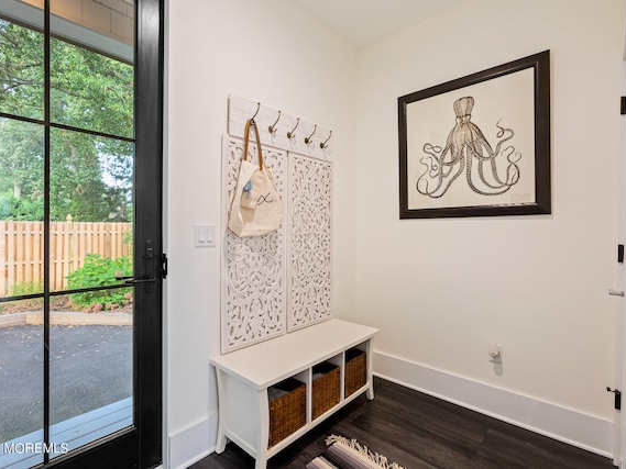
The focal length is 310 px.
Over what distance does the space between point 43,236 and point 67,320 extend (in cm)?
35

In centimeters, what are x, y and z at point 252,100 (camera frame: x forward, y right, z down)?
(182, -36, -79)

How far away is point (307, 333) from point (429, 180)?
4.45 feet

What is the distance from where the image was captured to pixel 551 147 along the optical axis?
5.71ft

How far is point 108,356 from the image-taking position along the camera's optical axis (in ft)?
4.42

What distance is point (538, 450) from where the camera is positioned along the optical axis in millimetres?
1613

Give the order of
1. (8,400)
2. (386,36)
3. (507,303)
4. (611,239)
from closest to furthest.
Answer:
1. (8,400)
2. (611,239)
3. (507,303)
4. (386,36)

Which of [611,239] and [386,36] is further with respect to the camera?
[386,36]

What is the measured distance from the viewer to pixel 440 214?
2134mm

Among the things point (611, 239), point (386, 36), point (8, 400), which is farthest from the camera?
point (386, 36)

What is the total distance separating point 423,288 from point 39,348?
213 centimetres

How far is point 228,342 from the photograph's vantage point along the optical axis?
1674 millimetres

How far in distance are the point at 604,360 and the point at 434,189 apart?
1.31m

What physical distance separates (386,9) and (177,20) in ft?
4.68

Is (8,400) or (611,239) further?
(611,239)

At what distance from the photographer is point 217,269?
1.64 m

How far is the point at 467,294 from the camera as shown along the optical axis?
6.70 ft

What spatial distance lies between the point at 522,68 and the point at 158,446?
2824 mm

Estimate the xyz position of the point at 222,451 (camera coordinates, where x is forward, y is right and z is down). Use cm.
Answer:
(159, -47, 113)

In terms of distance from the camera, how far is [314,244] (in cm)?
222

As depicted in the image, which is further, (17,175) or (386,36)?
(386,36)

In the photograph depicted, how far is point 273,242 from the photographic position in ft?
6.30

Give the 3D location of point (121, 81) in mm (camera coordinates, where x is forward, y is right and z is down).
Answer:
(1383, -861, -688)
